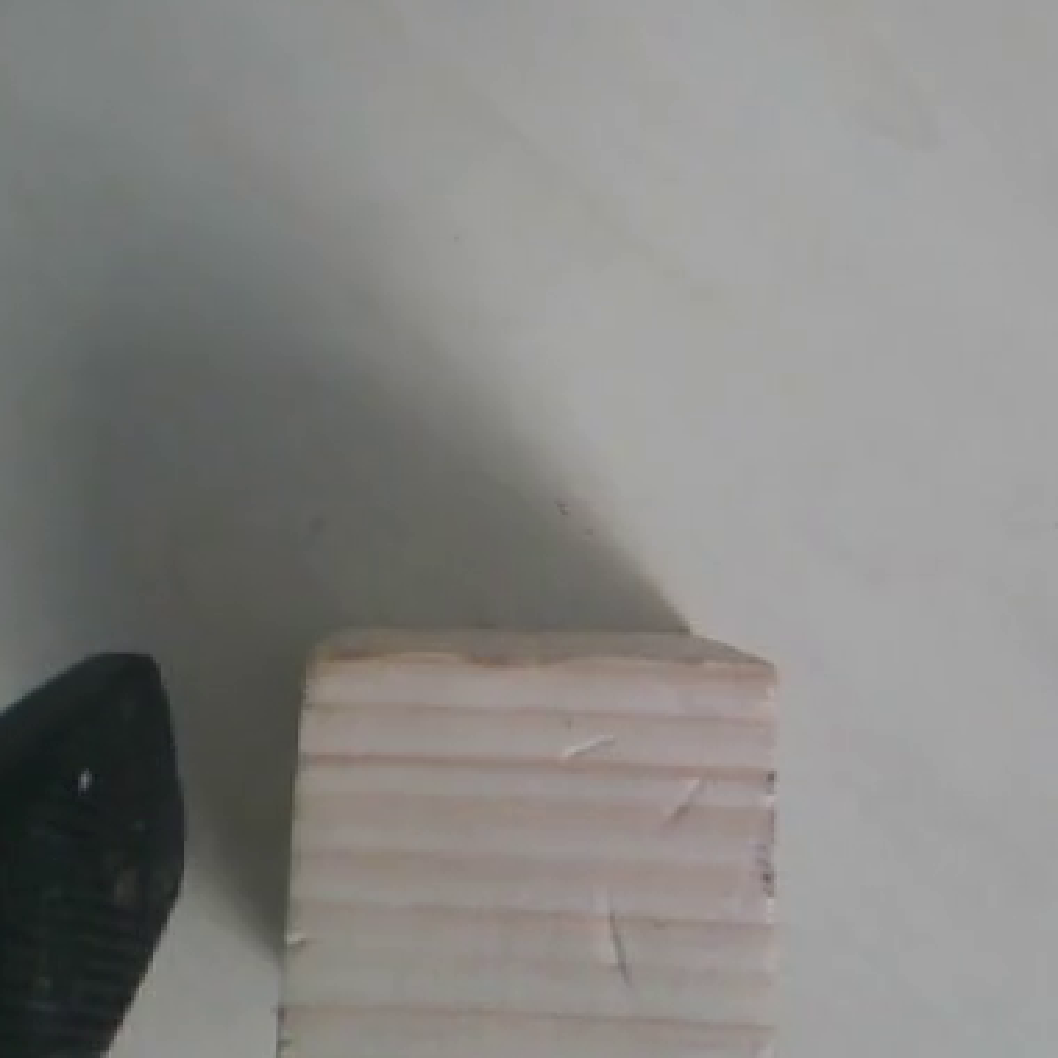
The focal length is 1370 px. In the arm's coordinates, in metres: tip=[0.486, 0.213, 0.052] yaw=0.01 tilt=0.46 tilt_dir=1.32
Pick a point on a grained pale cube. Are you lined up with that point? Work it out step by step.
Grained pale cube: pixel (533, 883)
Where the gripper would land: (662, 699)
Gap right in the picture ≈ -0.014 m
Gap up in the picture ≈ -0.018 m
Picture right, in the arm's axes = (cos(yaw), sin(yaw)) = (cos(0.01), sin(0.01)) = (1.000, 0.010)
Picture up, in the arm's axes = (-sin(yaw), cos(yaw)) = (-0.010, 1.000)
Move = gap right × picture right + gap up × picture up = -0.014 × (1.000, 0.010) + (-0.018) × (-0.010, 1.000) = (-0.014, -0.018) m
Target = tip + move = (0.486, 0.213) + (-0.014, -0.018) = (0.472, 0.195) m
Length of the move = √((-0.014)² + (-0.018)²) = 0.023 m
Lined up (within 0.02 m)? 0.023 ≥ 0.02, so no
